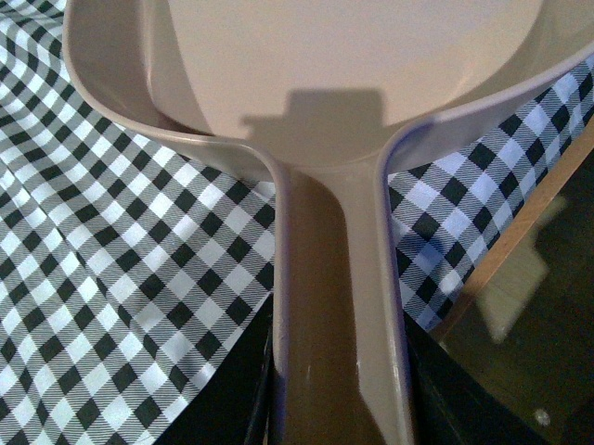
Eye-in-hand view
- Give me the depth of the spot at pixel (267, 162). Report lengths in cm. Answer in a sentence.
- The spot at pixel (267, 162) has a depth from the camera of 9.4 cm.
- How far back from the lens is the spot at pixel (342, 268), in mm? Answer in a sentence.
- The estimated depth of the spot at pixel (342, 268) from the camera is 97 mm.
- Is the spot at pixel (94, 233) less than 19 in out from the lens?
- Yep.
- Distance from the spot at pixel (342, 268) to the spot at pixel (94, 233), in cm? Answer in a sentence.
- The spot at pixel (94, 233) and the spot at pixel (342, 268) sit about 16.1 cm from each other.
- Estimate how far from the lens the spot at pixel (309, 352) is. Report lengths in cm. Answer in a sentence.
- Looking through the camera, the spot at pixel (309, 352) is about 8.7 cm away.
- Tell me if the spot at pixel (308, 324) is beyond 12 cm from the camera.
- Nope.
